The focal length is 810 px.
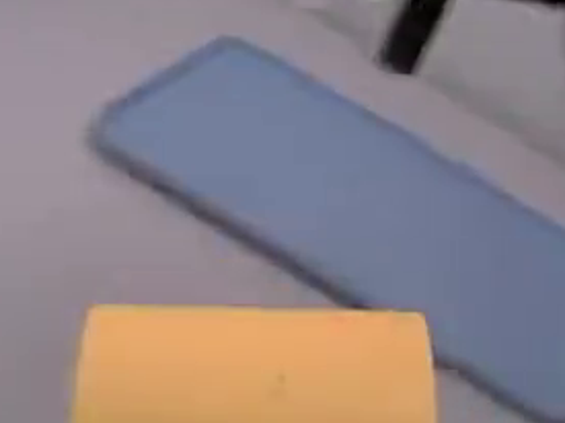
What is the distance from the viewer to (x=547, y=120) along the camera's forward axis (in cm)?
88.8

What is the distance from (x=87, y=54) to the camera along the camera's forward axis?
650 millimetres

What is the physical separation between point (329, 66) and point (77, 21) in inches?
10.84

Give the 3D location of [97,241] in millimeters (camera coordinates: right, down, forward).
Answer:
(-109, 18, 471)

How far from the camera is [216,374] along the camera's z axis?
68 millimetres

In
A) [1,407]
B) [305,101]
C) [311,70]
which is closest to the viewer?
[1,407]

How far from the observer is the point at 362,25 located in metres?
0.945

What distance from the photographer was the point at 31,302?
40.9 cm

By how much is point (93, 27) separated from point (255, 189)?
0.223m

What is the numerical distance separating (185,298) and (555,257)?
0.400 meters

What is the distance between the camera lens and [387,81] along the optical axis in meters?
0.895

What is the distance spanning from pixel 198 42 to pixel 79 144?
0.829 feet

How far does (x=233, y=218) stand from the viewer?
544 millimetres

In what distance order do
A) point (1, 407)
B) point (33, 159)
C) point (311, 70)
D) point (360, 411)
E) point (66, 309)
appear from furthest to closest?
point (311, 70), point (33, 159), point (66, 309), point (1, 407), point (360, 411)

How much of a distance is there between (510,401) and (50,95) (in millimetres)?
382

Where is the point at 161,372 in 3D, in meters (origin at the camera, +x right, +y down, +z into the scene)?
(-0.011, 0.014, 0.068)

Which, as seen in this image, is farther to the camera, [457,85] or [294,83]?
[457,85]

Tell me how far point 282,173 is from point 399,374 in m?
0.560

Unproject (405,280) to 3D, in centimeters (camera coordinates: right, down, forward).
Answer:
(8.8, 5.1, 58.2)

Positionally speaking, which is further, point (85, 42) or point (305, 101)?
point (305, 101)

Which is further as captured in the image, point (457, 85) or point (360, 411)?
point (457, 85)

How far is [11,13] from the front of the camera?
0.651 metres

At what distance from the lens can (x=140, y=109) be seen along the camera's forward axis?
0.610 m
